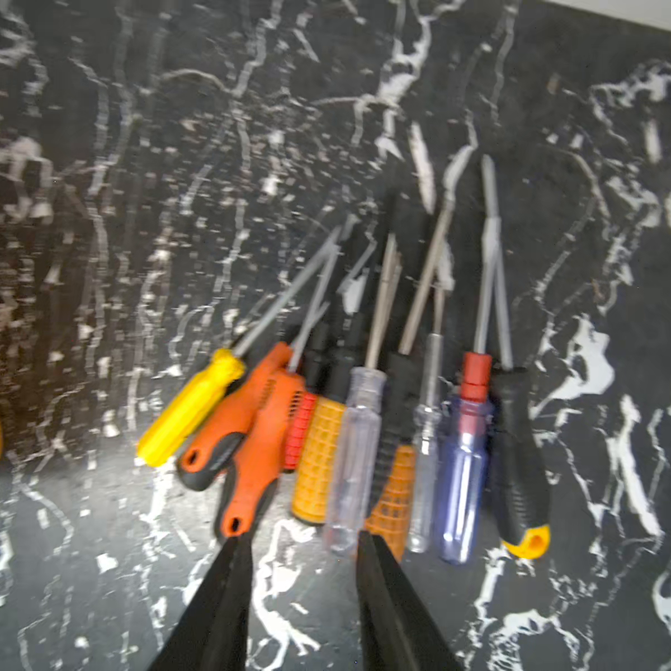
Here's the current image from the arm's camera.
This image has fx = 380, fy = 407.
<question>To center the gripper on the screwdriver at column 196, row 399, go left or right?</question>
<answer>left</answer>
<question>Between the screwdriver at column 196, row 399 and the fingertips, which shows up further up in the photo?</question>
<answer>the screwdriver at column 196, row 399</answer>
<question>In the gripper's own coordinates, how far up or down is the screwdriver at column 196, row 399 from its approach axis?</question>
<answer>2.3 cm down</answer>
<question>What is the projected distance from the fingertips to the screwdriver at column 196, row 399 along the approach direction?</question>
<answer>9.7 cm</answer>
